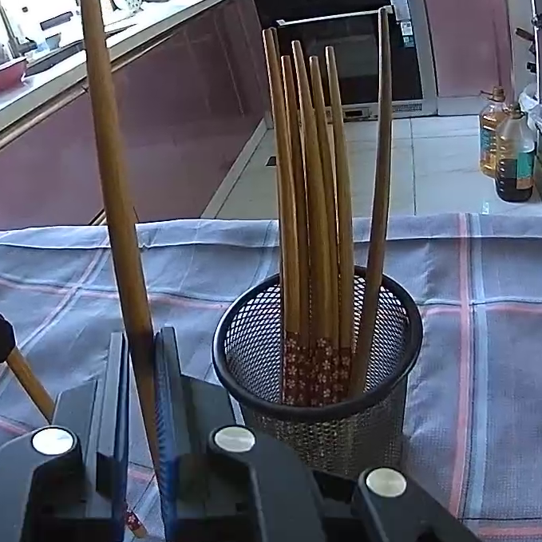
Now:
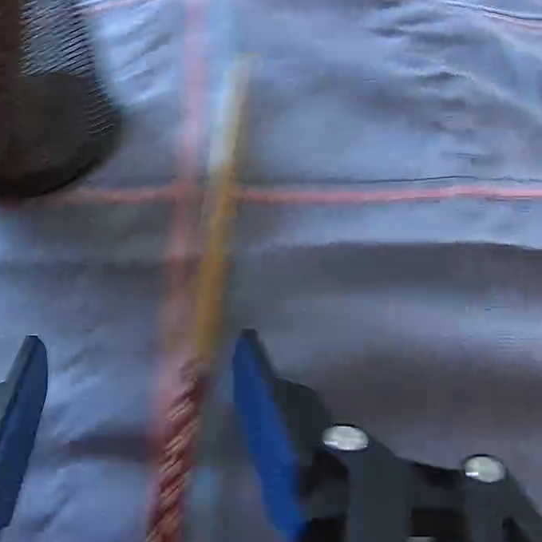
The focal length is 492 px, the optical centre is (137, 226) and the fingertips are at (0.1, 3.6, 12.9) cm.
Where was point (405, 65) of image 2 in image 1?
out of view
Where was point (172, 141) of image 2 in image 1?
[444, 481]
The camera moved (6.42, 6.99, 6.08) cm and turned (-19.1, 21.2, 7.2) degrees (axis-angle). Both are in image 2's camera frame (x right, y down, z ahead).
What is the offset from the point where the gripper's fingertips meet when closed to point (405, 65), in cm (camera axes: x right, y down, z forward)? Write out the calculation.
Same point in image 1: out of view, so can't triangulate
Depth ≈ 19.6 cm
Right of the camera ≈ 12.6 cm
Down from the camera ≈ -7.5 cm
From the fingertips = (right, down, depth) - fingertips = (12.6, -7.5, 19.6) - (0.1, 3.6, 12.9) = (12.5, -11.1, 6.7) cm
Between the fingers? no
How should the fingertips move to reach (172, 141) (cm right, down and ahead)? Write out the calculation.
Same point in image 1: (444, 481)
Lens distortion: too large to triangulate
Depth ≈ 19.4 cm
Right of the camera = (x - centre x) * depth / focal length = (172 - 137) * 19.4 / 492 = 1.4 cm
Down from the camera = (y - centre y) * depth / focal length = (141 - 226) * 19.4 / 492 = -3.4 cm
From the fingertips = (right, down, depth) - fingertips = (1.4, -3.4, 19.4) - (0.1, 3.6, 12.9) = (1.3, -7.0, 6.5) cm
Between the fingers? no
